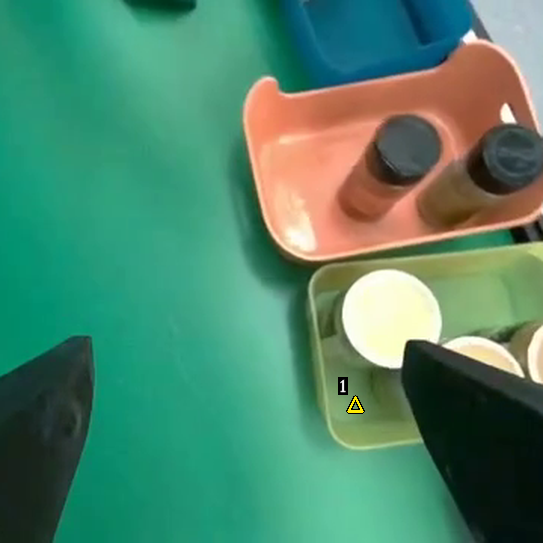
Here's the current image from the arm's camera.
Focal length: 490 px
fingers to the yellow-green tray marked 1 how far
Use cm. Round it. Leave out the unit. 31
